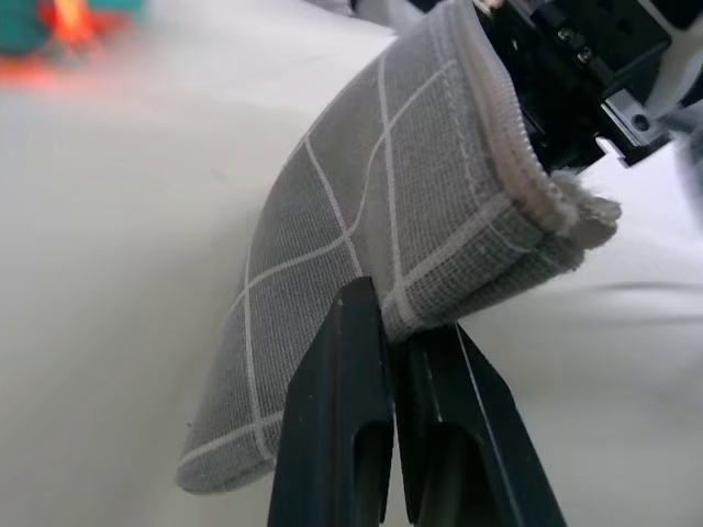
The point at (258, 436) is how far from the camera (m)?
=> It's about 0.093m away.
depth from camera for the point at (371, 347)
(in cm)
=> The depth is 6.5cm.
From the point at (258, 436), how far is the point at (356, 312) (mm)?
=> approx 42mm
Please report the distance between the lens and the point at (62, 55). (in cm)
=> Around 32.0cm.
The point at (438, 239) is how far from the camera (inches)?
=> Close to 2.6in.
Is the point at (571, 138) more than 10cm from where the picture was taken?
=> Yes.
